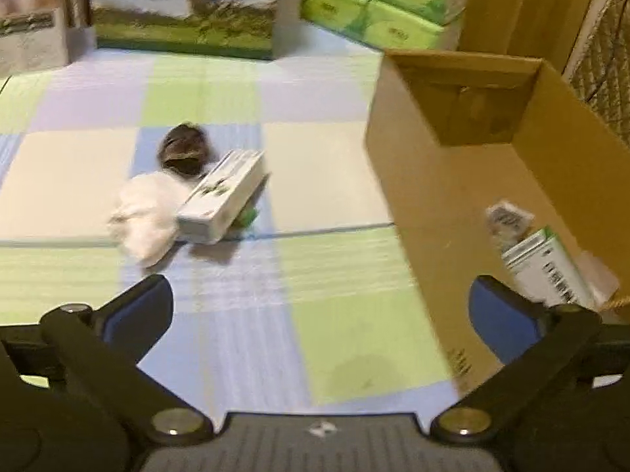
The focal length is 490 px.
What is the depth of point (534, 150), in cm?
56.9
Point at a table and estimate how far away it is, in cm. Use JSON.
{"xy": [7, 165], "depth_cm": 46.1}
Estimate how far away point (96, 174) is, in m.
0.477
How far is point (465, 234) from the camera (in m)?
0.334
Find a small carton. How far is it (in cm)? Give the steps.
Pixel: (221, 195)
Edges: (201, 182), (241, 212)
Apparent span = √((241 - 201)² + (212 - 182)²) = 50 px
Actual span ≈ 4.6 cm
Depth = focal length × actual span / apparent span = 490 × 4.6 / 50 = 45.1 cm
